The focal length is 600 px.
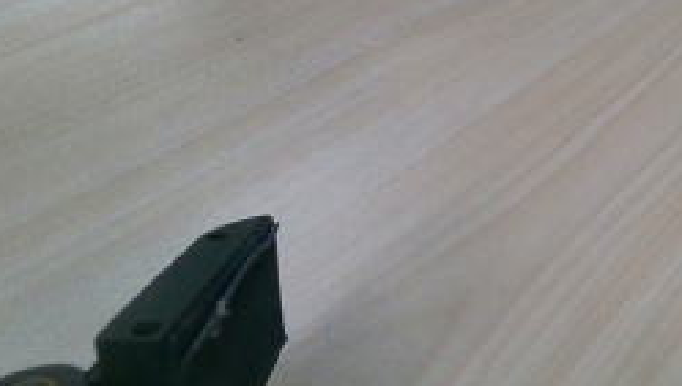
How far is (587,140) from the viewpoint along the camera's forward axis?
18.2cm

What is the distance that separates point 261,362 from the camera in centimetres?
9.0

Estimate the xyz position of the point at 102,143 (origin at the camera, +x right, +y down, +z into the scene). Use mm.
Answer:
(-57, -12, 156)

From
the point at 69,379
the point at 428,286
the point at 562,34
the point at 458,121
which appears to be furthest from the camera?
the point at 562,34

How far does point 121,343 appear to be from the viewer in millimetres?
66

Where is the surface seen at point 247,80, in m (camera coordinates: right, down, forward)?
(-0.025, -0.031, 0.172)

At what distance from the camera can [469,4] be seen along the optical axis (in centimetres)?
20.2

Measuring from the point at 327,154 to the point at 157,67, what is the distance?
0.166 ft

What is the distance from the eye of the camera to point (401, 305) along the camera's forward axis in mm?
146

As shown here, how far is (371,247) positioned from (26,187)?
8.0 centimetres

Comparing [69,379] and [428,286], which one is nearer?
[69,379]

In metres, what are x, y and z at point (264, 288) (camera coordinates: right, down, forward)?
(-0.011, 0.014, 0.091)

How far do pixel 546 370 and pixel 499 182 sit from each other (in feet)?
0.180

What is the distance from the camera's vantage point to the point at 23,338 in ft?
0.431

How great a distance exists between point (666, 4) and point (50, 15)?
0.214 meters

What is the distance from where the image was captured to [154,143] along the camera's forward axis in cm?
15.7

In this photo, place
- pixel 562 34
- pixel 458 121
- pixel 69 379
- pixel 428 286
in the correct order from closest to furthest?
pixel 69 379 < pixel 428 286 < pixel 458 121 < pixel 562 34

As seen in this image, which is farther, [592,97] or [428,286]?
[592,97]

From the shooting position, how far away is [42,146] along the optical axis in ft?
0.501

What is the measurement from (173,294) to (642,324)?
13.1 centimetres

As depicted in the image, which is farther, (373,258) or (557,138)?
(557,138)

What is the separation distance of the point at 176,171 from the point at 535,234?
0.316 ft

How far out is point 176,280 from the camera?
3.11 inches
